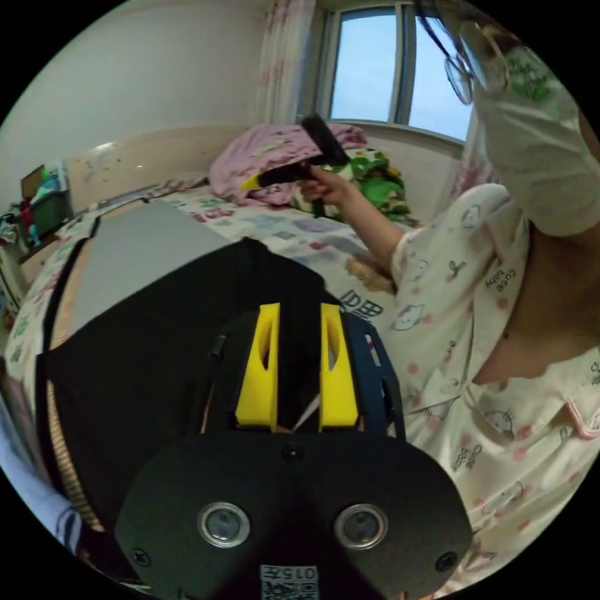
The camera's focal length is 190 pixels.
Estimate the distance that separates the surface at column 268, row 234 and the surface at column 363, row 248.
(a) 0.55m
(b) 0.28m
(b)

Would the surface at column 155, row 253 be more than 0.31m from the camera in this shot?
(a) No
(b) Yes
(b)

how far the surface at column 225, row 300 from the surface at column 353, row 418
(a) 0.10m
(b) 0.17m
(c) 0.28m
(d) 0.45m
(c)

